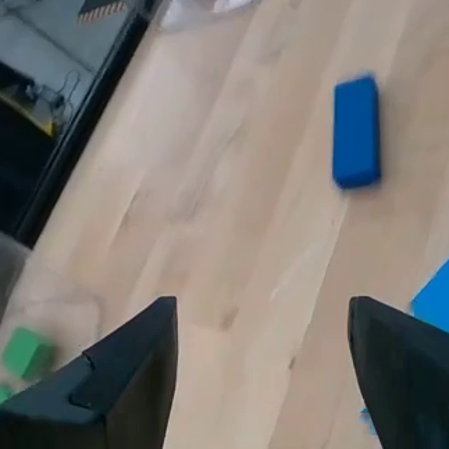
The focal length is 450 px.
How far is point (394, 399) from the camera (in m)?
0.082
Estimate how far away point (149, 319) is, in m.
0.091
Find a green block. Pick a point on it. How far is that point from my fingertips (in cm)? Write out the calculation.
Where the fingertips would meet: pixel (259, 324), depth ≈ 11.0 cm
Green block: pixel (29, 349), depth ≈ 32.9 cm
Ahead = object depth - fingertip depth = 32.9 - 11.0 = 21.9 cm
Right of the fingertips ≈ -14.7 cm
Down from the fingertips ≈ 5.7 cm
Total distance = sqrt(ahead^2 + right^2 + down^2) = sqrt(21.9^2 + (-14.7)^2 + 5.7^2) = 27.0 cm
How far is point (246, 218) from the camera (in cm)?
29.8
